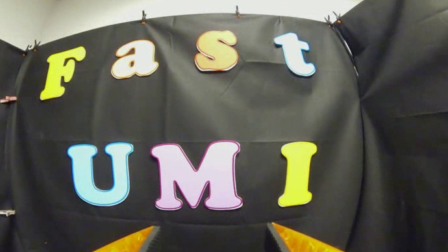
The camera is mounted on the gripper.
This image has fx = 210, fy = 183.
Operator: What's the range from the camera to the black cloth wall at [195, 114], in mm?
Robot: The camera is 834 mm from the black cloth wall at [195, 114].
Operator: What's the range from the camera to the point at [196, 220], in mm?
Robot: The camera is 755 mm from the point at [196, 220].
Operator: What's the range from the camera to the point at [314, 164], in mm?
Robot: The camera is 802 mm from the point at [314, 164].
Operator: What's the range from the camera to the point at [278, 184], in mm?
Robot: The camera is 786 mm from the point at [278, 184].
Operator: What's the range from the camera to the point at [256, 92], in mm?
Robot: The camera is 856 mm from the point at [256, 92].
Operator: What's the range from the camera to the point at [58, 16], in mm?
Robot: The camera is 942 mm from the point at [58, 16].
